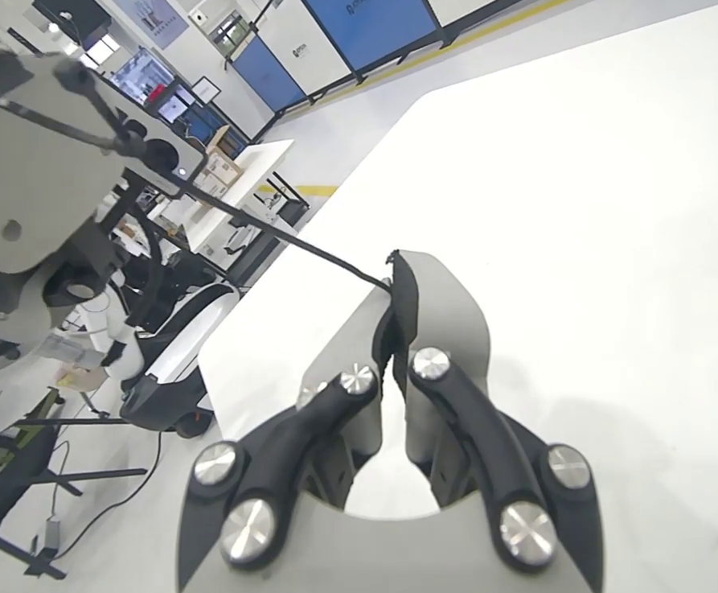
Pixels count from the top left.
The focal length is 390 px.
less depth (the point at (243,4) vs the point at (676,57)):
point at (676,57)
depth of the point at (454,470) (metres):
0.08
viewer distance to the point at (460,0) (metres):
2.29
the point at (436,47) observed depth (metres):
2.69
